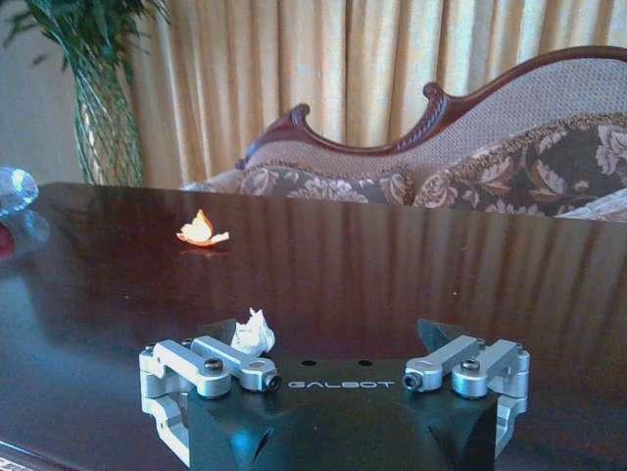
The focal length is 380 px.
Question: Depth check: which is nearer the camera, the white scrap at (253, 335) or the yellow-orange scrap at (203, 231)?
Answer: The white scrap is nearer.

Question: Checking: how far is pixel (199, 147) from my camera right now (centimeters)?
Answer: It's 253.7 centimeters away.

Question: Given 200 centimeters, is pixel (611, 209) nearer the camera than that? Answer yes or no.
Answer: Yes

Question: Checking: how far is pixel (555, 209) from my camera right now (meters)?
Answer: 1.233 meters, roughly.

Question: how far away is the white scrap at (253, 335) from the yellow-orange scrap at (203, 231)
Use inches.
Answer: Roughly 8.5 inches in a straight line.

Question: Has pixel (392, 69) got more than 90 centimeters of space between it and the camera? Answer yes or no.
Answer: Yes

